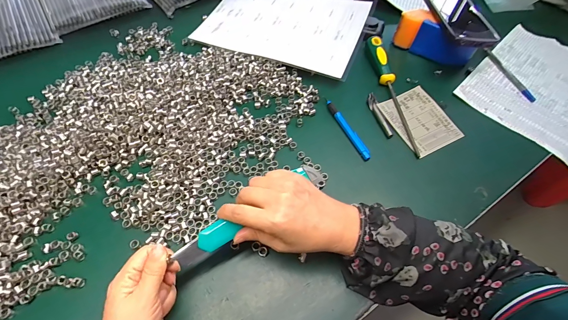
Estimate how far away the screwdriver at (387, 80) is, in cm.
46.0
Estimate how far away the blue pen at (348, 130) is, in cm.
42.8
